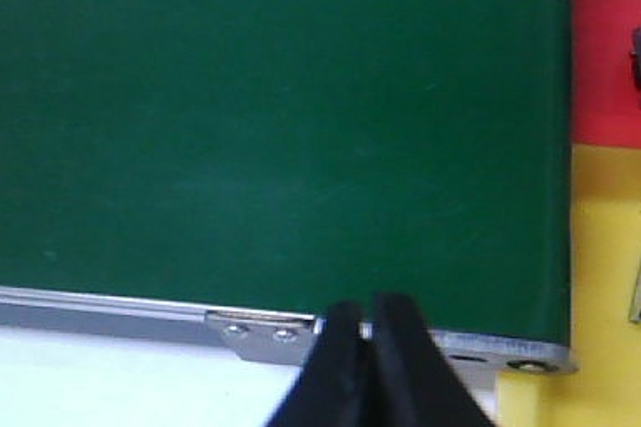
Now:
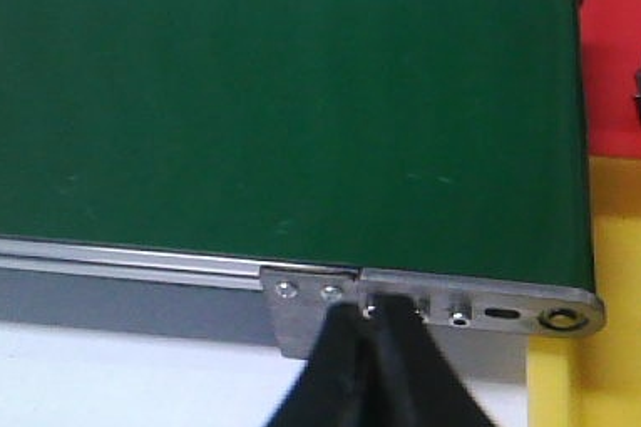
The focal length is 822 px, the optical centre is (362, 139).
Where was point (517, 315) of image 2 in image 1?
[485, 361]
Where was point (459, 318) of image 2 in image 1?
hidden
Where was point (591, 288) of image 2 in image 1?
[565, 339]
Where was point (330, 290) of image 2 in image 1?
[283, 334]
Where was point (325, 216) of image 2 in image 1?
[277, 253]
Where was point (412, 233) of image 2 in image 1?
[372, 275]
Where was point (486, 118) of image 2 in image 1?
[459, 127]
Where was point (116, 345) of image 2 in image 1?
[69, 347]
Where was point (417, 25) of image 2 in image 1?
[384, 3]
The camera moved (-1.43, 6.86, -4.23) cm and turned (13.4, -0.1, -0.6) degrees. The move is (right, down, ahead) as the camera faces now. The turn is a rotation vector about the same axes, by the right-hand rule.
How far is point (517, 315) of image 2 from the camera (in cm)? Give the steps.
Same point in image 1: (485, 361)
Lens distortion: small
Corrected for the turn = (485, 361) rotated by (-13.4, 0.1, 0.6) degrees = (495, 587)
Disparity in y = 587 - 315 = 272 px
Pixels from centre = 587 - 139 = 448 px
Depth = (focal length * move down - pixels from centre * move ahead) / disparity = (822 * 6.86 - 448 * (-4.23)) / 272 = (5638.92 - (-1895.04)) / 272 = 7533.96 / 272 = 27.7 cm
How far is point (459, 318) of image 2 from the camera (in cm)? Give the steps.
Same point in image 1: hidden, so can't triangulate
Estimated depth: about 27.7 cm
